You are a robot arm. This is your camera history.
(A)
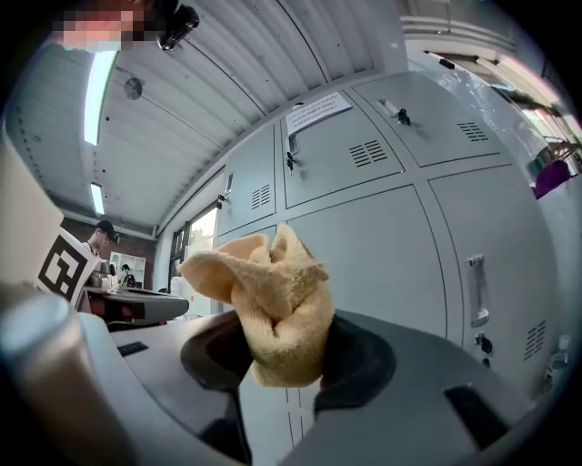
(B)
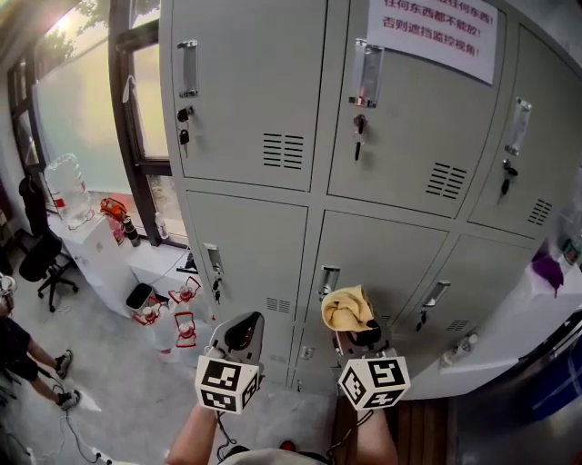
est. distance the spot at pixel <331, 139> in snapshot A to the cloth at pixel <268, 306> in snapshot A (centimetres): 38.7
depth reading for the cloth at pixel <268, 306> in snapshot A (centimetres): 6.7
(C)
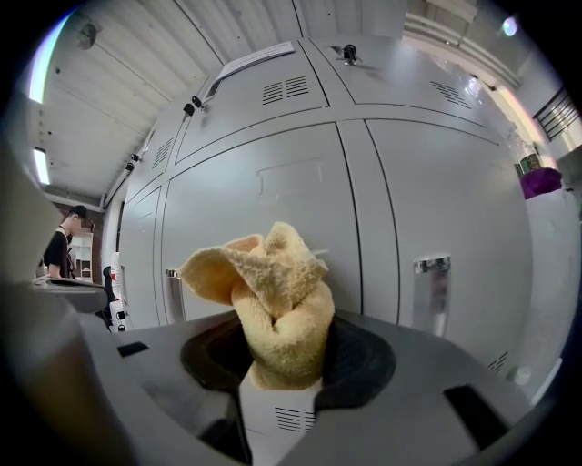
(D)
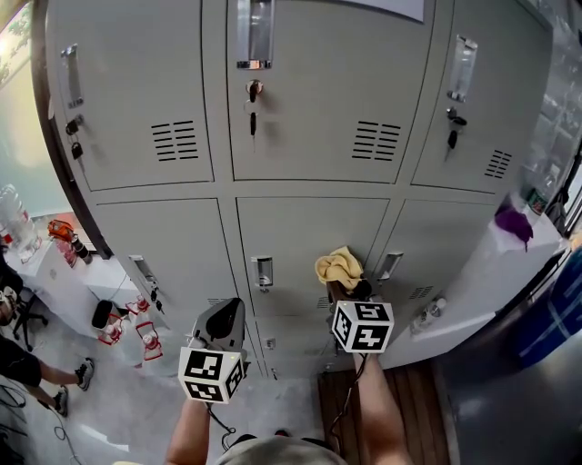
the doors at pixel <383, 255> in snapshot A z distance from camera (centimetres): 19.1
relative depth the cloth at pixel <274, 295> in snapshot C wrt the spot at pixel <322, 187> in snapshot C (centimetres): -5.0
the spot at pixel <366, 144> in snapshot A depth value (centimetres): 24.9
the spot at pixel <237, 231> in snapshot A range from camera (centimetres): 38.8
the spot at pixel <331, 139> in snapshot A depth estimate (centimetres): 30.3
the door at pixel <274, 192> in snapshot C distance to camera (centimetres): 12.4
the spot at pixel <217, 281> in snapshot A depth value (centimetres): 8.1
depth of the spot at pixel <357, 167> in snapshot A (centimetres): 24.9
